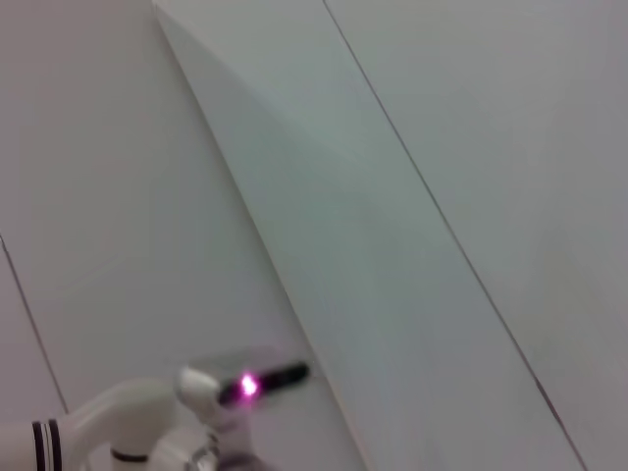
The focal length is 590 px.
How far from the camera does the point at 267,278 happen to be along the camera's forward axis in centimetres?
95.6

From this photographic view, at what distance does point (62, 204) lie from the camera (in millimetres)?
898

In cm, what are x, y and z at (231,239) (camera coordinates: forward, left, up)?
(94.9, 14.3, -0.5)

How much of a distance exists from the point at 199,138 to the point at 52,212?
246mm

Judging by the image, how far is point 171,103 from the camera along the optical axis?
3.157ft

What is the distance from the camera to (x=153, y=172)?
93.7cm

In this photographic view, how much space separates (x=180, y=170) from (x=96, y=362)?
315 millimetres

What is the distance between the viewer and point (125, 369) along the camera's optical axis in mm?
866

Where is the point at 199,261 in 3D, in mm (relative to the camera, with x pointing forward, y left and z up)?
(931, 189, -38)

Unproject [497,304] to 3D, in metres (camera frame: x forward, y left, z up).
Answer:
(0.704, -0.209, -0.080)

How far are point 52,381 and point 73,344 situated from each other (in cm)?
5.5

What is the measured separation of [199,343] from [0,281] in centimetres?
29.4

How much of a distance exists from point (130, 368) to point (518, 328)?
21.30 inches

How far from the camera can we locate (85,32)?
947 millimetres

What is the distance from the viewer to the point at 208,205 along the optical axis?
0.945 meters

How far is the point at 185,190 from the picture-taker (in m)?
0.942

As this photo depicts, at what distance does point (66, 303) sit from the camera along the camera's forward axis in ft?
2.848
